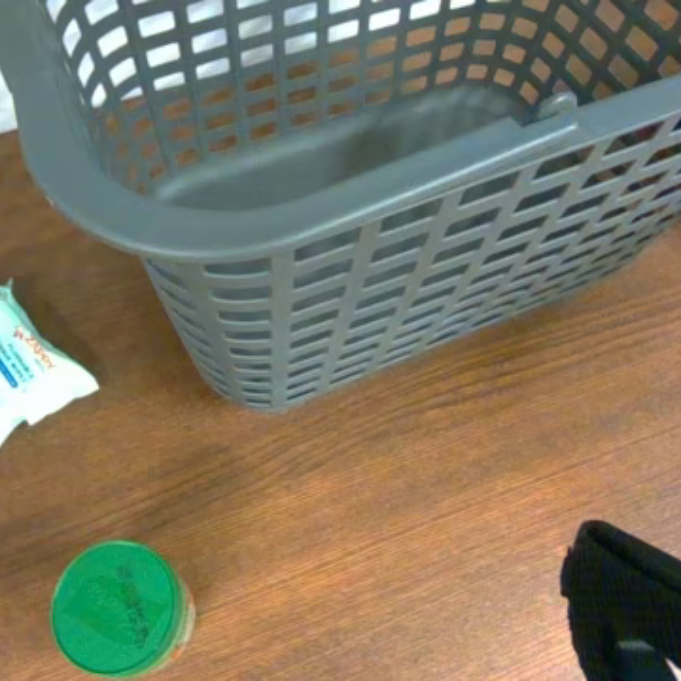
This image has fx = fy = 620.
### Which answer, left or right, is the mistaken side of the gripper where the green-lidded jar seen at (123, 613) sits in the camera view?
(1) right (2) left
(1)

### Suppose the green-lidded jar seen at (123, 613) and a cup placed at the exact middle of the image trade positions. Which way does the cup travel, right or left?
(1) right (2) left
(2)

